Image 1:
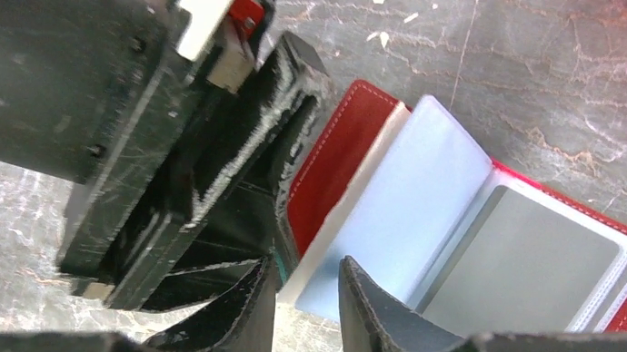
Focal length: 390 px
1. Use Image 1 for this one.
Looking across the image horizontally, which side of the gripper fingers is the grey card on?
right
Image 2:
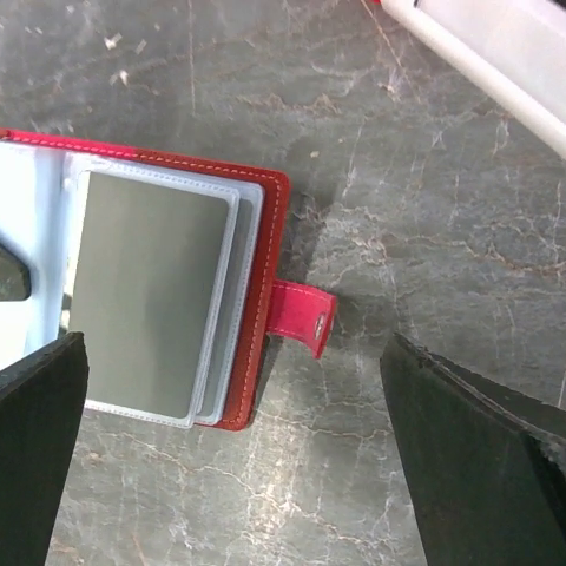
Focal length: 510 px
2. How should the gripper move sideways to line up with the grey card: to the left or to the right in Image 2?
left
